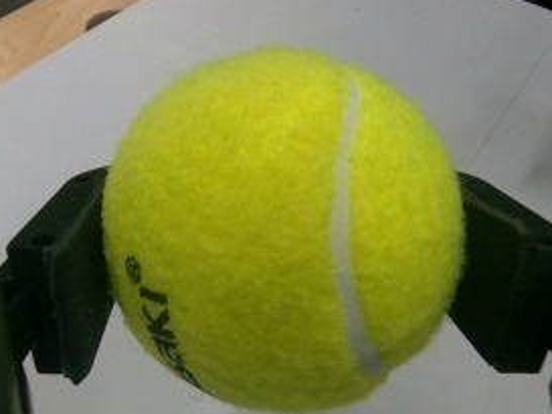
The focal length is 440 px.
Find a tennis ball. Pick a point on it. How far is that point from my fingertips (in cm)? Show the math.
Where the fingertips would meet: at (262, 215), depth ~ 10.8 cm
Tennis ball: at (282, 209), depth ~ 5.0 cm
Forward = object depth - fingertip depth = 5.0 - 10.8 = -5.8 cm
Right of the fingertips ~ 0.0 cm
Down from the fingertips ~ 0.2 cm
Distance = sqrt(forward**2 + right**2 + down**2) = sqrt((-5.8)**2 + 0.0**2 + 0.2**2) = 5.8 cm
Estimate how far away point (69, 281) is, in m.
0.074
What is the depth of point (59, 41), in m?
0.386
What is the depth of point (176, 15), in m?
0.373
